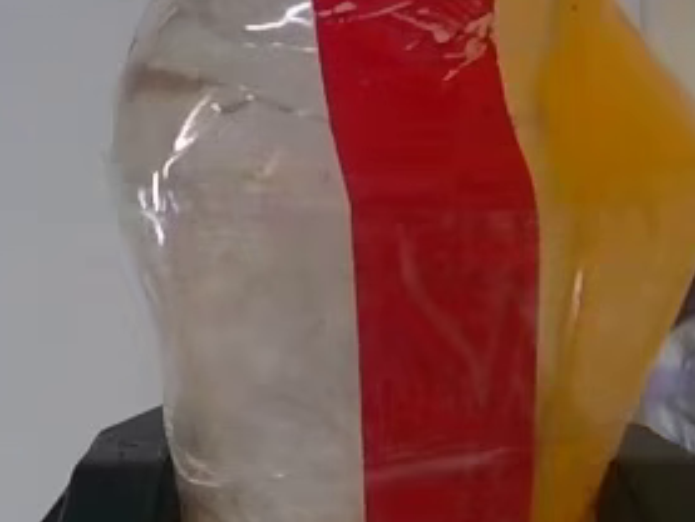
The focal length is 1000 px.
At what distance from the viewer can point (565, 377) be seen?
71mm

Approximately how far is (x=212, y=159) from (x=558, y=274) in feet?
0.081

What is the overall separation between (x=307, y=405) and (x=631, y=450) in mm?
28

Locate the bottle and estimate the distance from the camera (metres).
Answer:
[382, 370], 0.068 metres

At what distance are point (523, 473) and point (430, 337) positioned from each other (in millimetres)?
14

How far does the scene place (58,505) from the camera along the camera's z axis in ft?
0.253

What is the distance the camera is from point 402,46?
0.068 m

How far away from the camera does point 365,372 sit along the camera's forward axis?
0.069 metres

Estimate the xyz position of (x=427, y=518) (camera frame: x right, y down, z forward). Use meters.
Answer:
(0.006, 0.019, 0.073)

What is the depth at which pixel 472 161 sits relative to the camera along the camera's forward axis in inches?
2.58

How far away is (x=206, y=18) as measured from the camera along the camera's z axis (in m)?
0.073

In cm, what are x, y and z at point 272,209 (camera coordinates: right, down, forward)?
(-0.5, -0.3, 6.6)

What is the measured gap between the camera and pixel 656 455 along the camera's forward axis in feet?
0.260

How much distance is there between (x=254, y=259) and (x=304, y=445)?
0.048 ft

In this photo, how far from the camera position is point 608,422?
0.246 feet
